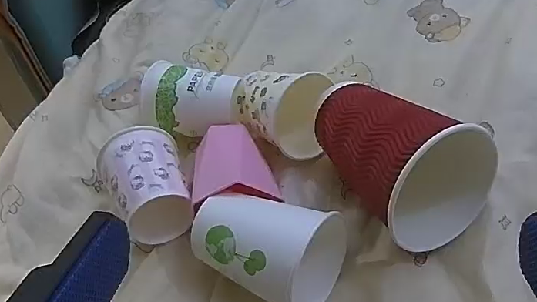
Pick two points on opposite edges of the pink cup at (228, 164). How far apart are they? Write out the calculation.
Real span ~ 5.3 cm
Edges: (193, 169), (266, 160)
Apparent span = sqrt((266 - 193)**2 + (169 - 160)**2) = 74 px
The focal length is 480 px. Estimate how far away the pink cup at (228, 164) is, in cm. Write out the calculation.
Depth = focal length * real span / apparent span = 480 * 5.3 / 74 = 34.4 cm
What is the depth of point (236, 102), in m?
0.39
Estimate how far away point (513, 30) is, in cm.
43.0
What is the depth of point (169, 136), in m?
0.37
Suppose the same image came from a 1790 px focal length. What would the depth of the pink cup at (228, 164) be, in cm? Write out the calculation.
Depth = focal length * real span / apparent span = 1790 * 5.3 / 74 = 128.2 cm
